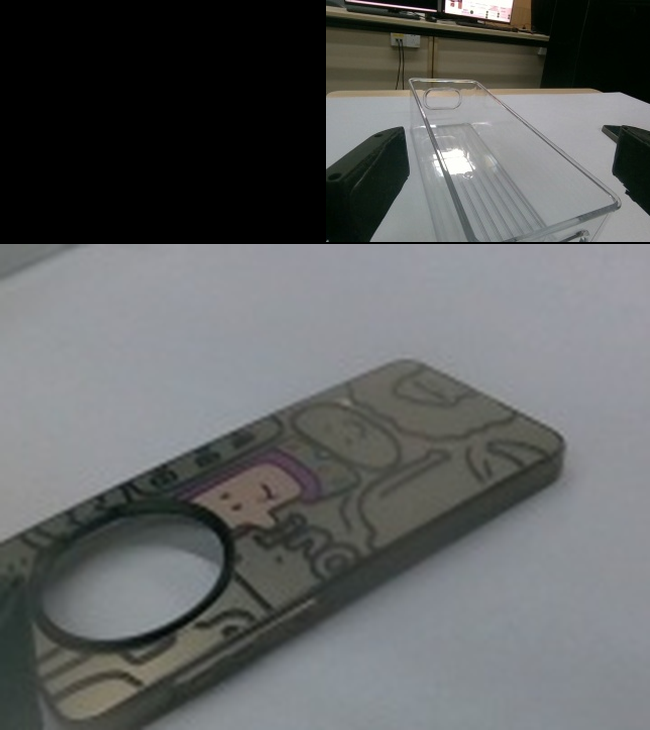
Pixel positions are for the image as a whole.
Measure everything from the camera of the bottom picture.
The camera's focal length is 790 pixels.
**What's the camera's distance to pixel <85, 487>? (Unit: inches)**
approx. 10.2 in

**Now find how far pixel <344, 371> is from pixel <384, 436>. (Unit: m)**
approx. 0.064 m

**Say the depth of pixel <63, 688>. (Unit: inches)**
approx. 7.1 in

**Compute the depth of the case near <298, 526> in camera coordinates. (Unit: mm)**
approx. 218 mm

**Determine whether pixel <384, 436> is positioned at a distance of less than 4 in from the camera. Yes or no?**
no

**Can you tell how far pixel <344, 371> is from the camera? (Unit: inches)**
approx. 12.0 in

